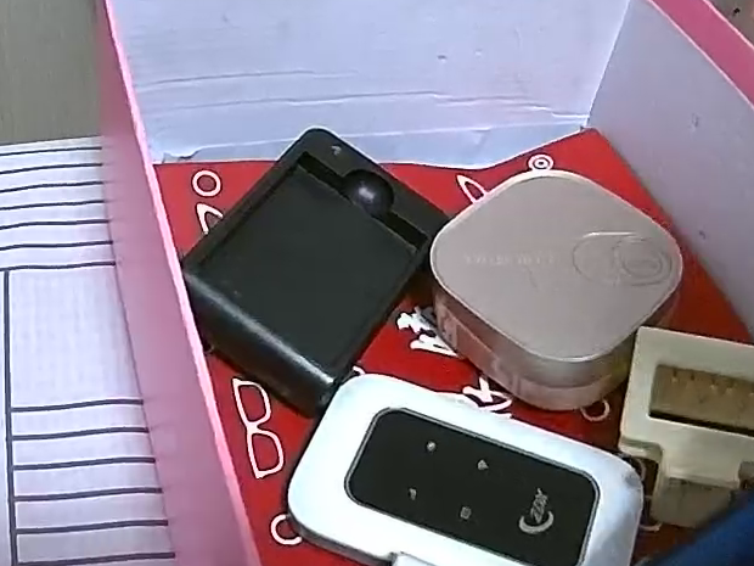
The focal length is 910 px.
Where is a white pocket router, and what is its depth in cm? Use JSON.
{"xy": [468, 505], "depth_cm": 24.6}
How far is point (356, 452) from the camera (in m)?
0.26
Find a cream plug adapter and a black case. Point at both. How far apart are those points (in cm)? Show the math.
Cream plug adapter: at (705, 402), depth ≈ 24.4 cm
Black case: at (304, 268), depth ≈ 28.9 cm
Gap across the image ≈ 12.4 cm
Depth gap = 28.9 − 24.4 = 4.5 cm
Straight-line distance = √(gap across the image² + depth gap²) = √(12.4² + 4.5²) = 13.2 cm
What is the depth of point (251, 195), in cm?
29.5
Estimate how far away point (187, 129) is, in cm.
31.4
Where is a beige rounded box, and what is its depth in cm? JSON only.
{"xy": [560, 292], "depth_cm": 27.3}
